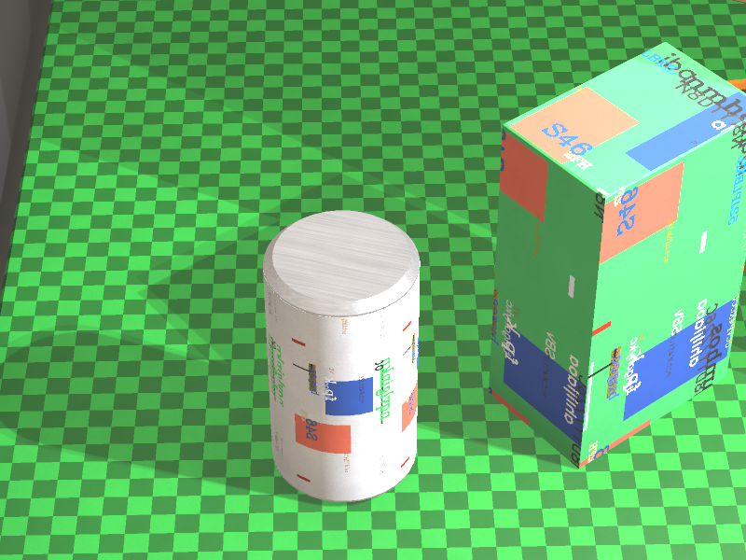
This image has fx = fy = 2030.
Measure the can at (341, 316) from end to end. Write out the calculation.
Physical size ~ 13.3 cm
Opposite edges: (341, 210), (341, 501)
Size in the image = 501 - 210 = 291 px
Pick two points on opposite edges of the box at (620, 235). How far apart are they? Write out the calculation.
Physical size ~ 17.9 cm
Opposite edges: (610, 448), (630, 59)
Size in the image = sqrt((630 - 610)**2 + (448 - 59)**2) = 390 px
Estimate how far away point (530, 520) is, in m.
0.902
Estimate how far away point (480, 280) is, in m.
1.020
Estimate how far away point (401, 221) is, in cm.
105.4
